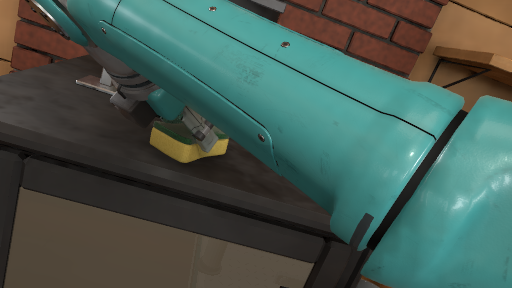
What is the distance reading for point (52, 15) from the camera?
0.796ft

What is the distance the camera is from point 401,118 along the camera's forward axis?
0.421ft

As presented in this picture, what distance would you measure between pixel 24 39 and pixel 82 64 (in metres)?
0.40

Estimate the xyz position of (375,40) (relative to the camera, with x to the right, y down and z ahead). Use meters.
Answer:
(0.344, -0.298, 1.024)

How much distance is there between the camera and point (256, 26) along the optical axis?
0.564 feet

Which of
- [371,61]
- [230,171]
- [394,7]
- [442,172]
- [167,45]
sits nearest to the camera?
[442,172]

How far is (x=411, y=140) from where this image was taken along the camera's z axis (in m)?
0.12

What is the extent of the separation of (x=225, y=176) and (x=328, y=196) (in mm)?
298

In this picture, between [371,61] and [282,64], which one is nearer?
[282,64]

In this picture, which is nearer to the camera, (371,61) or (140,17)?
(140,17)

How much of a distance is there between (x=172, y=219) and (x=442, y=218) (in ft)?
1.16

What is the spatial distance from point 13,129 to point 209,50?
31.0 cm

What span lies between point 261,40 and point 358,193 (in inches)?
3.26

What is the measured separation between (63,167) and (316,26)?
0.80m

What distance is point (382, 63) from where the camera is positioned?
104.7 cm

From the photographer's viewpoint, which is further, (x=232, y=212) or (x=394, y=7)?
(x=394, y=7)

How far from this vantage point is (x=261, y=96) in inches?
6.08

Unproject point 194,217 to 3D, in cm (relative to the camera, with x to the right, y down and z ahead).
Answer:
(-7.3, 8.8, 42.5)

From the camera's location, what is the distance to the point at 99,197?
1.339ft

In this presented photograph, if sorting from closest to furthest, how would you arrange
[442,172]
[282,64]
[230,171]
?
[442,172], [282,64], [230,171]

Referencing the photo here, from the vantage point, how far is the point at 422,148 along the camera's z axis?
0.400 feet

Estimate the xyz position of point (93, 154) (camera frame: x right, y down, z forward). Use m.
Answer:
(-0.177, 0.011, 0.387)

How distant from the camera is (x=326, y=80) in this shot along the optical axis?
14.7 cm
